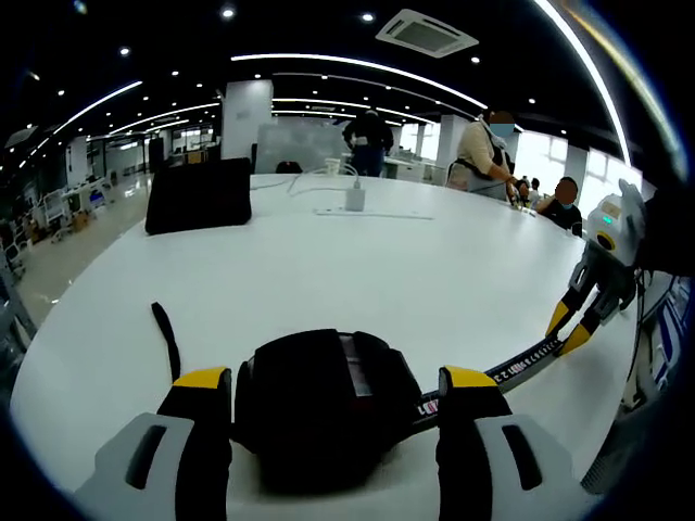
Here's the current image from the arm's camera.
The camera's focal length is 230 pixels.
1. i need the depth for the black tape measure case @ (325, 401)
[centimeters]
7 cm
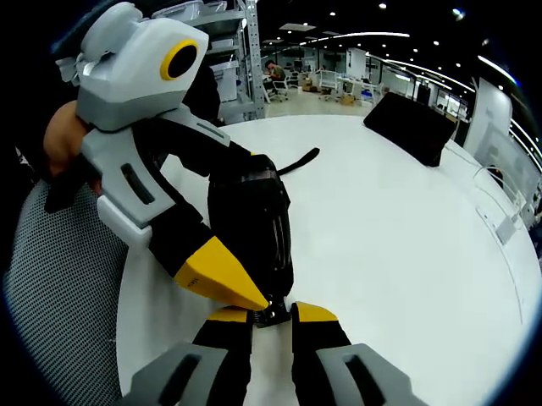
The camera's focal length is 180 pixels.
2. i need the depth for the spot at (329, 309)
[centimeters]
12 cm
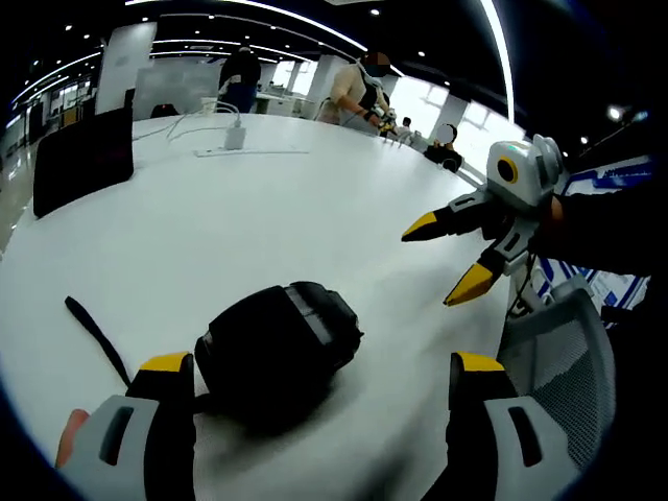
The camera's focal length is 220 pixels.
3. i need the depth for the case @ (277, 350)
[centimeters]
7 cm
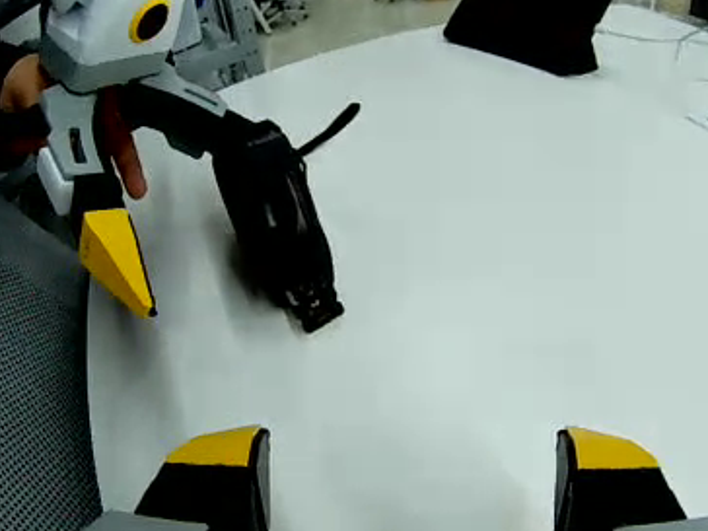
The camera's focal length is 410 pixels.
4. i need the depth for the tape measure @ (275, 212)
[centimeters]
21 cm
